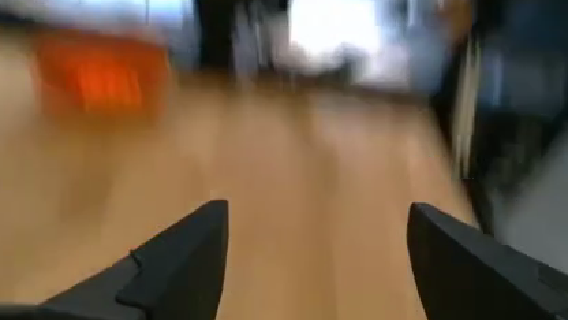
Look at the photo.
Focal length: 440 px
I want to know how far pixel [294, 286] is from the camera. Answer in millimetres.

Maybe 444 millimetres.

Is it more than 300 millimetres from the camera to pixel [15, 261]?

yes

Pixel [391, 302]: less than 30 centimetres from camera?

no

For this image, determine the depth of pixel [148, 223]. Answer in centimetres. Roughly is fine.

Pixel [148, 223] sits about 46 centimetres away.

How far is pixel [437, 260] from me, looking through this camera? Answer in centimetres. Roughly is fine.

I'd say 9 centimetres.

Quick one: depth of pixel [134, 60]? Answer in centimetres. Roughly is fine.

About 58 centimetres from the camera.

